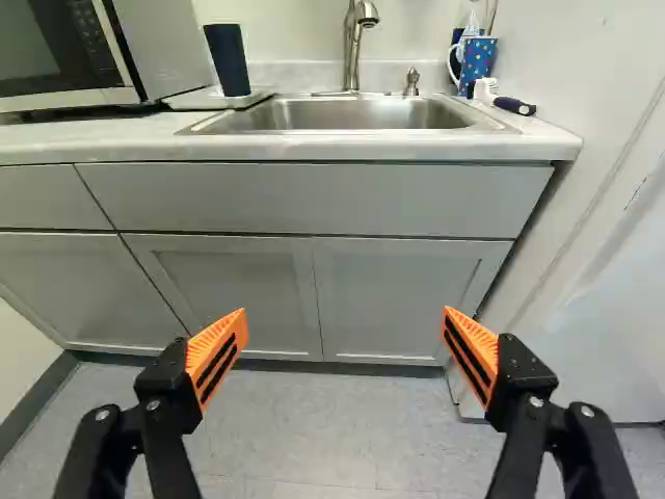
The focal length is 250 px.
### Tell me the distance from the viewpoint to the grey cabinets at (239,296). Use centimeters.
The depth is 71.9 centimetres.

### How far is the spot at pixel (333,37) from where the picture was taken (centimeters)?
It's about 80.5 centimetres away.

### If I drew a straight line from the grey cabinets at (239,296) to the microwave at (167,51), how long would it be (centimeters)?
I get 66.3 centimetres.

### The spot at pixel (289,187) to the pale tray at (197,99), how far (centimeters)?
About 42.1 centimetres, straight-line.

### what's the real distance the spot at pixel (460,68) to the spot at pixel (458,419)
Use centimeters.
Roughly 114.5 centimetres.

